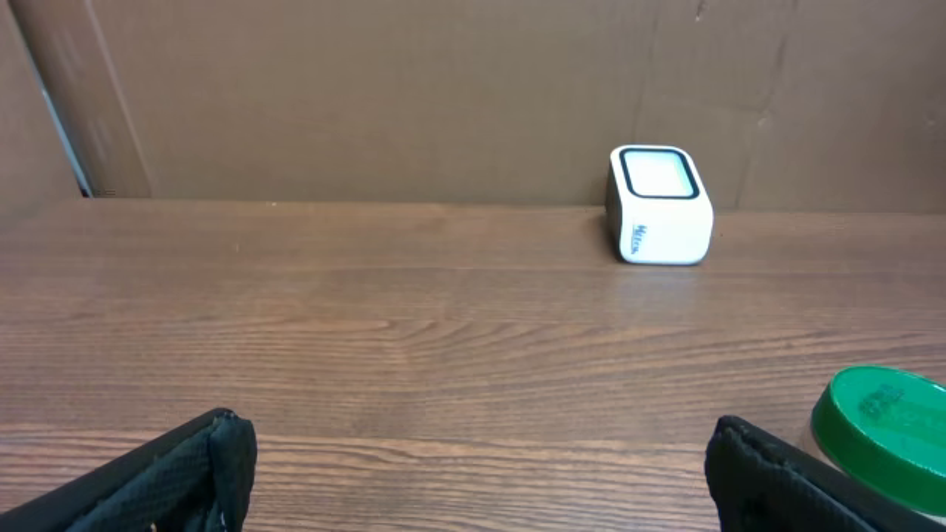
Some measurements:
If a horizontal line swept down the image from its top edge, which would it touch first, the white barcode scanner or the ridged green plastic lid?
The white barcode scanner
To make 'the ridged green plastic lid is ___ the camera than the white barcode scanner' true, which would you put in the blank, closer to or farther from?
Closer to
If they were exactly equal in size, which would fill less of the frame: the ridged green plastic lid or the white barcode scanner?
The white barcode scanner
